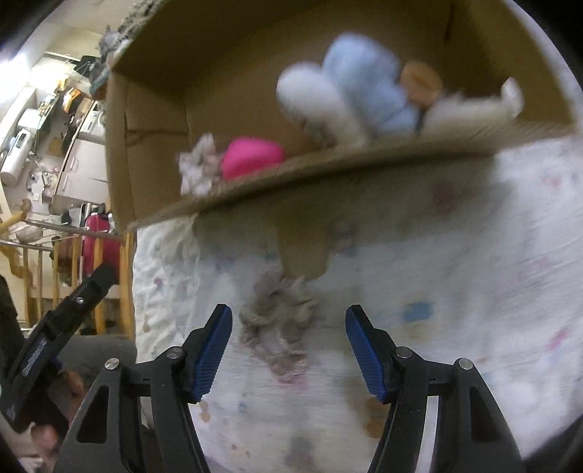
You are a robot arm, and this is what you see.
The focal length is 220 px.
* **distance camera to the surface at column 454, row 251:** 0.096 m.
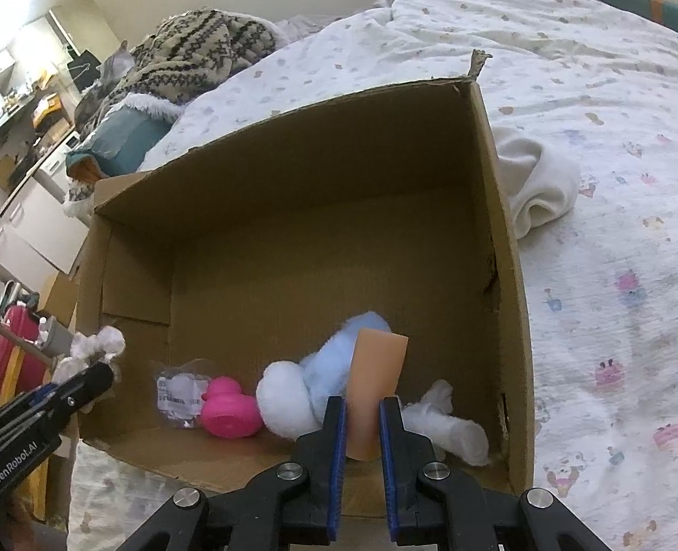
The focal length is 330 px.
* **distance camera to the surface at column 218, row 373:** 0.250 m.
